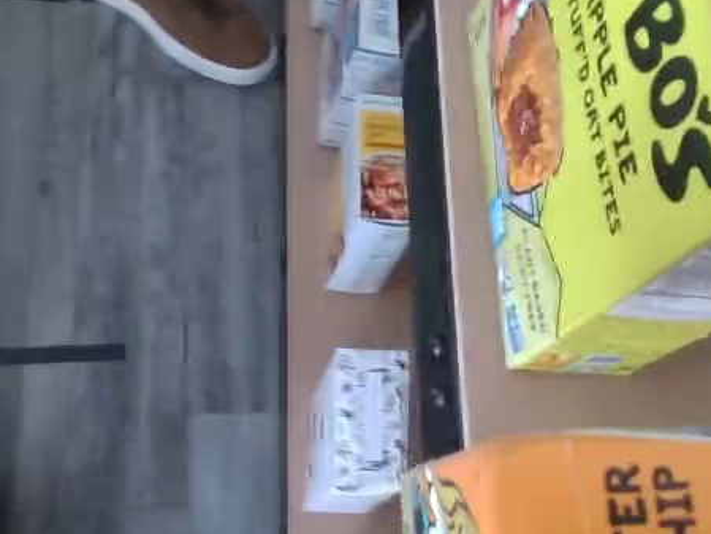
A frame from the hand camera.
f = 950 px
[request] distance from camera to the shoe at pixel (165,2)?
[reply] 45 inches
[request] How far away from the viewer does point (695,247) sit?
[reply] 9 inches
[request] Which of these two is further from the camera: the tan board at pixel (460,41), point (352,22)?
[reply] Point (352,22)
